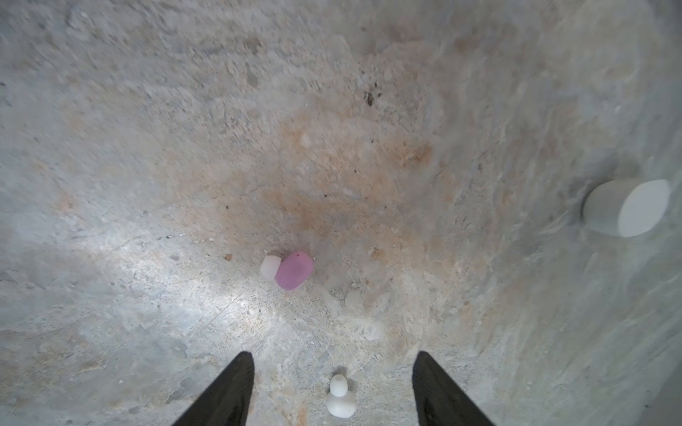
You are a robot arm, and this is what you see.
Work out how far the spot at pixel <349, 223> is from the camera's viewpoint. 142 millimeters.
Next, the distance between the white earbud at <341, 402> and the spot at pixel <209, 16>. 212 millimeters.
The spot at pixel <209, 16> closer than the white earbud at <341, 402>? Yes.
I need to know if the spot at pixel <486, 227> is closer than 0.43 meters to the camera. Yes.
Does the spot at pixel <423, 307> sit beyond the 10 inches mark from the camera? No.
